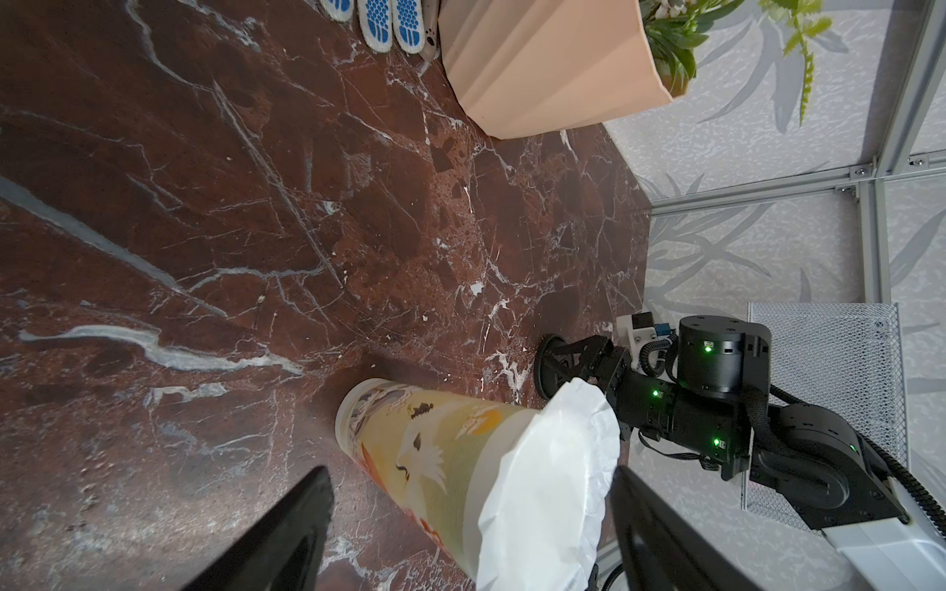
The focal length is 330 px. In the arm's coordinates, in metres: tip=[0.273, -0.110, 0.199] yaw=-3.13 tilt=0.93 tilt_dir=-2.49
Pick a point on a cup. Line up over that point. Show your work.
Cup: at (428, 442)
Where the gripper would land: (266, 382)
Gap right in the picture ≈ 0.045 m
Gap up in the picture ≈ -0.021 m
Picture right, in the arm's axes = (cos(yaw), sin(yaw)) = (cos(-3.13), sin(-3.13)) = (-1.000, -0.012)
Picture up, in the arm's axes = (-sin(yaw), cos(yaw)) = (0.012, -1.000)
Move = gap right × picture right + gap up × picture up = 0.045 × (-1.000, -0.012) + (-0.021) × (0.012, -1.000) = (-0.045, 0.020) m
Goal = tip + move = (0.273, -0.110) + (-0.045, 0.020) = (0.228, -0.090) m
Distance to move = √((-0.045)² + 0.020²) = 0.049 m
Lined up to begin with (within 0.02 m)? 0.049 ≥ 0.02, so no
